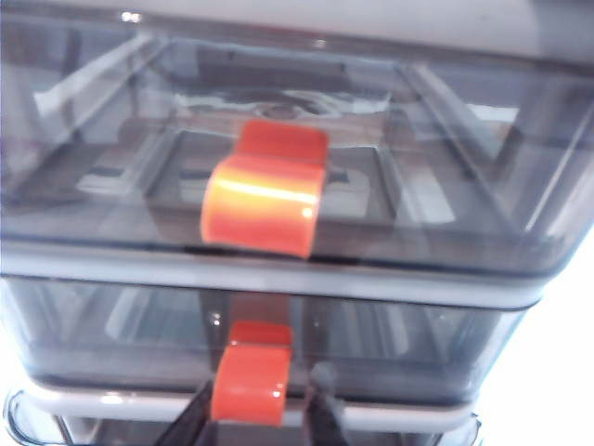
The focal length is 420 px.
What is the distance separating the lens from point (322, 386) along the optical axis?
0.125 metres

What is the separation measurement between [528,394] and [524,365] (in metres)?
0.017

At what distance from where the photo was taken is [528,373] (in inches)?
8.16

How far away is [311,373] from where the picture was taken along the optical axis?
0.404 ft

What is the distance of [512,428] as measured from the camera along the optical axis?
0.183 meters

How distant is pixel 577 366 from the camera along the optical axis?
0.703 feet

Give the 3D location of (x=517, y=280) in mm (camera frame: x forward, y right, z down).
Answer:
(108, 54, 14)

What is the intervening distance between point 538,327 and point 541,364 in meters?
0.027

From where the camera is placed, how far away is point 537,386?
0.202m

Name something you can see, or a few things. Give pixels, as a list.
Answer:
- drawer (390, 339)

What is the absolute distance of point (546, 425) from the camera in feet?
0.609

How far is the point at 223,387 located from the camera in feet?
0.309

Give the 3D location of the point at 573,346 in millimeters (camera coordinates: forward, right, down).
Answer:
(226, 143, 65)
